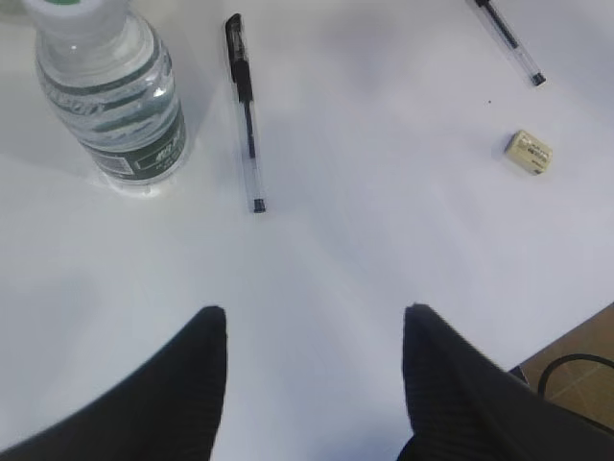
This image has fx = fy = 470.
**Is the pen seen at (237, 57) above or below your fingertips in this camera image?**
The pen seen at (237, 57) appears above the fingertips in the camera image.

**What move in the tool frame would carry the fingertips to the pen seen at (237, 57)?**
It's 5.5 centimeters left, 5.6 centimeters up and 26.4 centimeters forward in the gripper's frame.

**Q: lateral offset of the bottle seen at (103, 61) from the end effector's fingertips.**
Approximately 8.3 centimeters left.

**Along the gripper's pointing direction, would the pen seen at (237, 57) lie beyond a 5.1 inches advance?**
yes

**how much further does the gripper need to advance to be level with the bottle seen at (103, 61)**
9.5 centimeters from the fingertips.

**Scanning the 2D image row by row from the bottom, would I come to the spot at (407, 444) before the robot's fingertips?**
Yes.

